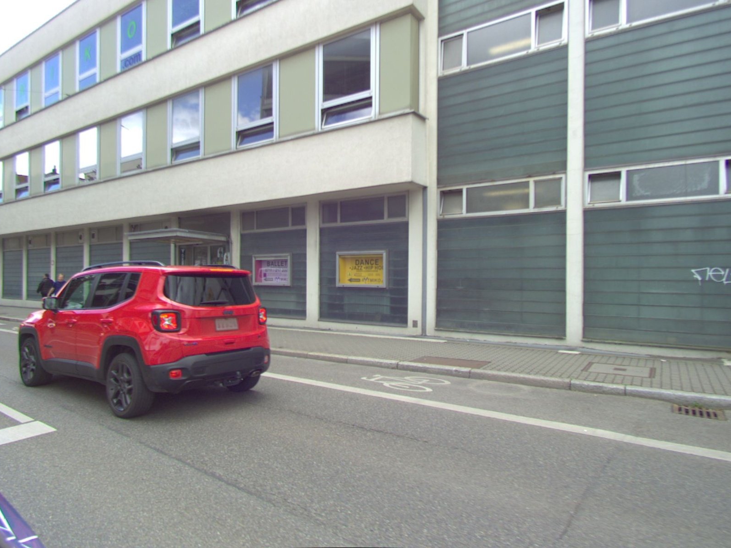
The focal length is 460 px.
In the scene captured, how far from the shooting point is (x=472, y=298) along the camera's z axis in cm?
1076

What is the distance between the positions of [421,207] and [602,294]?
4443mm

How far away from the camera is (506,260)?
10.4 metres

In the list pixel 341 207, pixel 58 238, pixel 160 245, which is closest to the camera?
pixel 341 207

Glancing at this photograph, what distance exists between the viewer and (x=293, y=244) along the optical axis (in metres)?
13.8

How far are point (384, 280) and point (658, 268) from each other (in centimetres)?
601

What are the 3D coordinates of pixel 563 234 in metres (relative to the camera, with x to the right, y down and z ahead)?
(4.13, -0.80, 9.65)

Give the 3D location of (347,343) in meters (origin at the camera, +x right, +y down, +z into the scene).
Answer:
(-0.42, 1.55, 10.41)

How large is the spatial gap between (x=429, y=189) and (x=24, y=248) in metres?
24.0

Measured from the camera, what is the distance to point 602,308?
9259mm

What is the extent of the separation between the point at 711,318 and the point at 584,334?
6.84 ft

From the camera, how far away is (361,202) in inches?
490

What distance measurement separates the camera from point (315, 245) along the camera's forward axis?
13.2 metres

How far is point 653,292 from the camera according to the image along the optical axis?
889 centimetres

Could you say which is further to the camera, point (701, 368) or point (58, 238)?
point (58, 238)

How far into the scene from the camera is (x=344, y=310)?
1279 centimetres

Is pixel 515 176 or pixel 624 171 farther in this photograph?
pixel 515 176

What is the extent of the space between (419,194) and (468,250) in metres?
1.84

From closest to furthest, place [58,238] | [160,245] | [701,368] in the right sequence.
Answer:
1. [701,368]
2. [160,245]
3. [58,238]

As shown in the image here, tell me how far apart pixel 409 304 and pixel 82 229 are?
17117mm

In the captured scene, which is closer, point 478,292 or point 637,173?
point 637,173

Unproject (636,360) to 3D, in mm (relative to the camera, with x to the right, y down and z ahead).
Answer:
(4692, 1451, 8049)

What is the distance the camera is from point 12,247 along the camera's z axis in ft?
82.9
